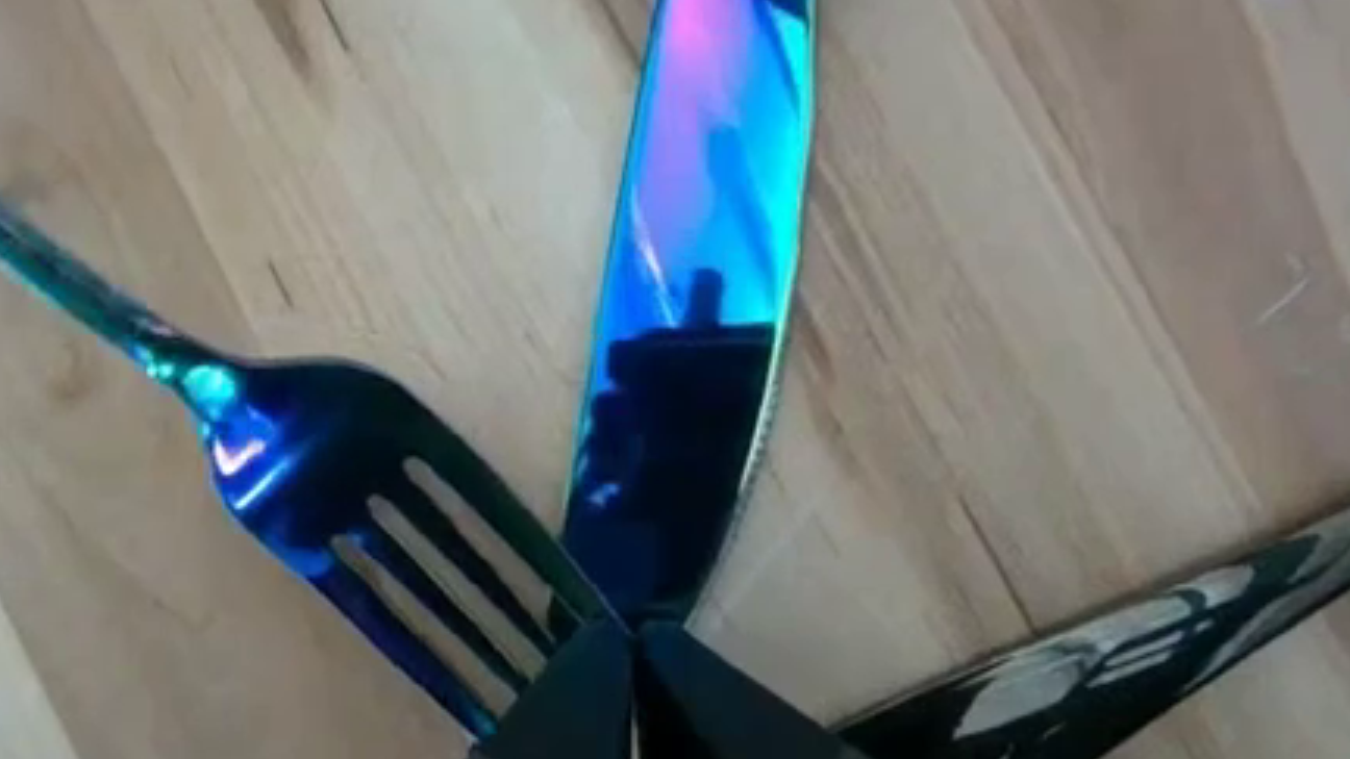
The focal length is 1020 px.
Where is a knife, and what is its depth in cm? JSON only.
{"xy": [710, 195], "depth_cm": 10.9}
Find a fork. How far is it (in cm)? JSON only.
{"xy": [370, 498], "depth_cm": 11.2}
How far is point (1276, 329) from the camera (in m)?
0.105
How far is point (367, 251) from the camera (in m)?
0.116
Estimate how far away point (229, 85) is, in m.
0.117
